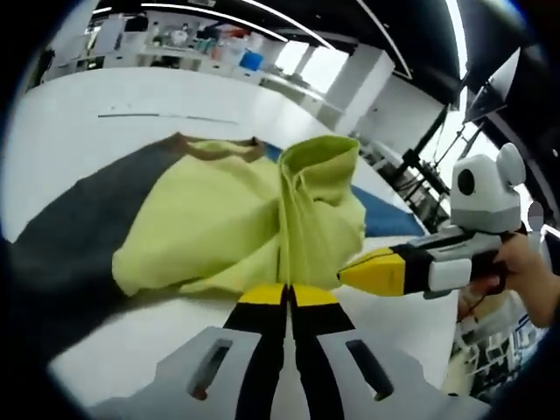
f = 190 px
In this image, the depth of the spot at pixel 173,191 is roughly 0.148 m.
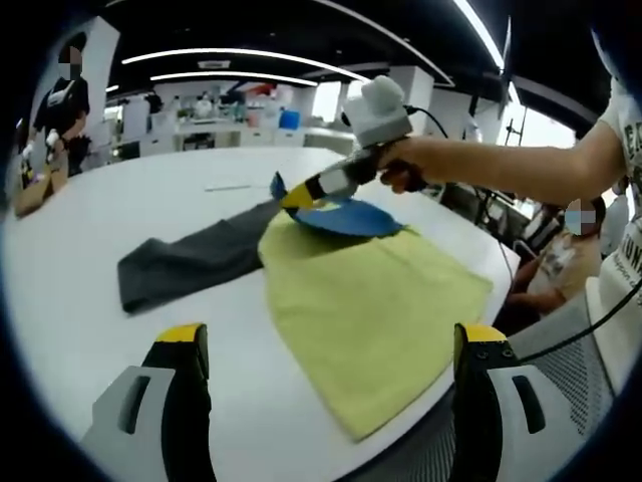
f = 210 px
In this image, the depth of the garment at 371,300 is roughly 0.258 m.
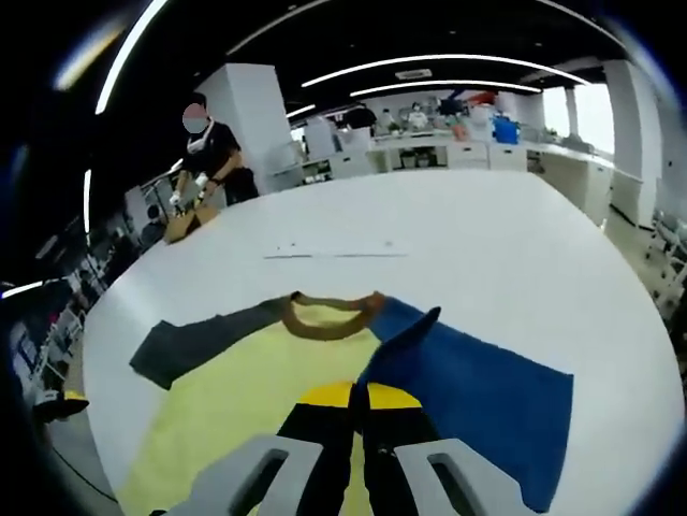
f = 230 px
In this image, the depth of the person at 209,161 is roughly 1.091 m.
